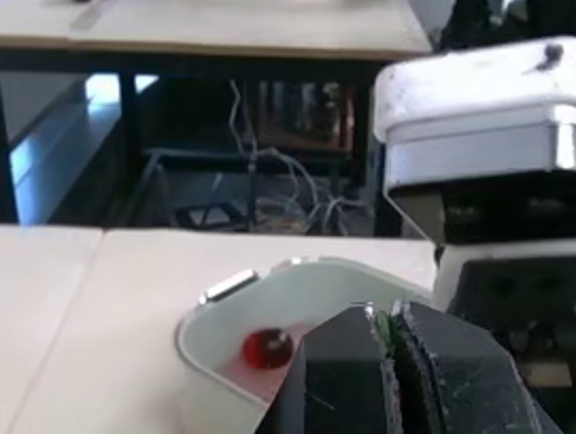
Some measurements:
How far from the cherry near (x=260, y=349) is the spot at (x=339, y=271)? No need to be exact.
approx. 3 inches

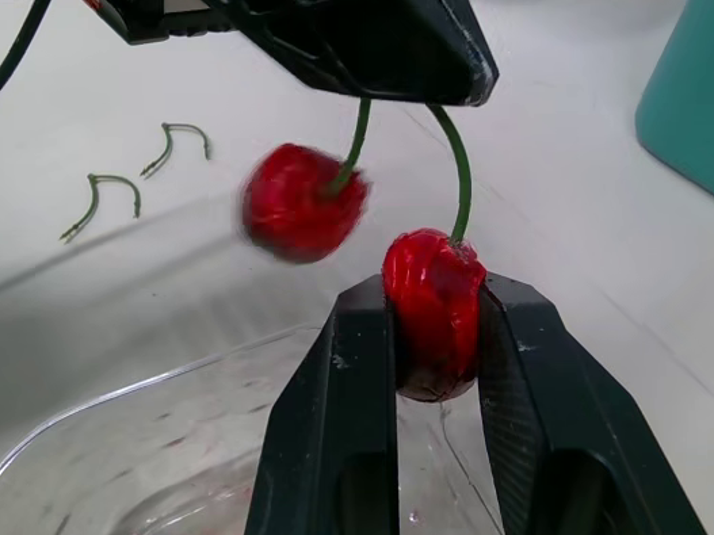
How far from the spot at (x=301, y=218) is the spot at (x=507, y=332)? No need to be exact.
approx. 2 inches

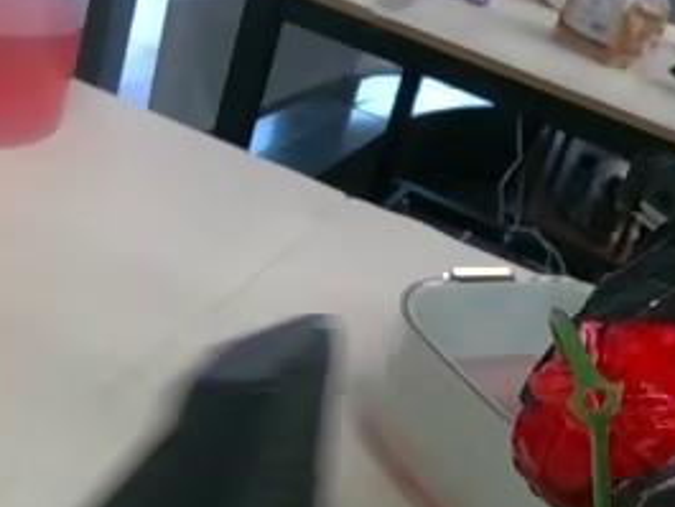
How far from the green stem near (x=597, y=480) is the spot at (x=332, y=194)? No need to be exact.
approx. 25 inches

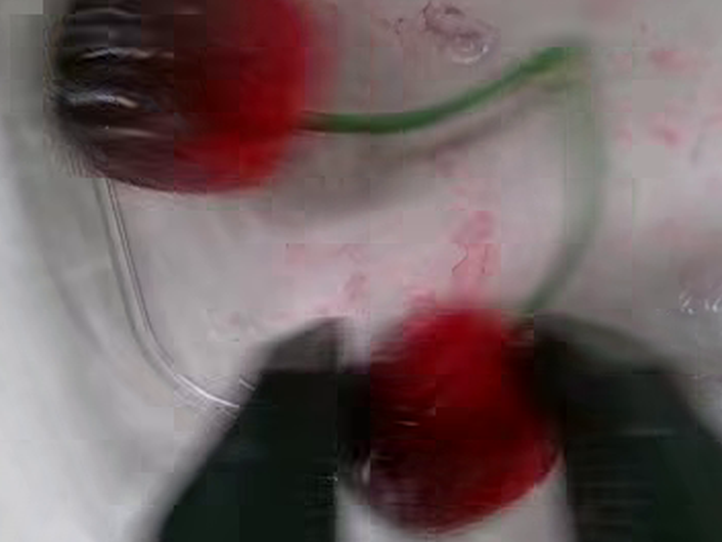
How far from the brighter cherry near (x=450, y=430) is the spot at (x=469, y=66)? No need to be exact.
approx. 2 inches

